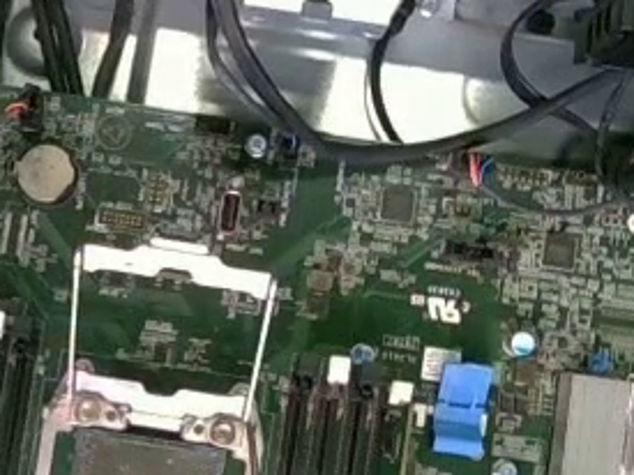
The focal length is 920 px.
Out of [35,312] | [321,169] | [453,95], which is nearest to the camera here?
[35,312]

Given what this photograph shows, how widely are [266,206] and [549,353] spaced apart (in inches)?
4.34

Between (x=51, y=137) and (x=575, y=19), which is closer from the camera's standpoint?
(x=51, y=137)

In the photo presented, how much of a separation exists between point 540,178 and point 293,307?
0.322 ft

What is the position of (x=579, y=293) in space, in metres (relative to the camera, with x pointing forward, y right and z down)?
(0.333, 0.090, 0.020)

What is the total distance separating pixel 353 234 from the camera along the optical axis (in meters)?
0.325

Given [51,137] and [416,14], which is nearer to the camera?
[51,137]

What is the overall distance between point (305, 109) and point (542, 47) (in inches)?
3.63

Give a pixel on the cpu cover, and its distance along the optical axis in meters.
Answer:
[171, 300], 0.313 meters

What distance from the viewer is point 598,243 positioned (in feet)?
1.103

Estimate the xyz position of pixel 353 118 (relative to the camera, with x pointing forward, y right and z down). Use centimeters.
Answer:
(34.4, 1.2, -4.3)

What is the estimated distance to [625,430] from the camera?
318 mm

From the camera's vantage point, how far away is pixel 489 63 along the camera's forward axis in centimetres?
35.5

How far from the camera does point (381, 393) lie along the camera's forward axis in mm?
310

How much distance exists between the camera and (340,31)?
258 mm

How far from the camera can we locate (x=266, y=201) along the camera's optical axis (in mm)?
322

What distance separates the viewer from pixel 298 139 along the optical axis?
0.995 ft

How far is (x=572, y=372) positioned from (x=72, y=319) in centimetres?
17.2
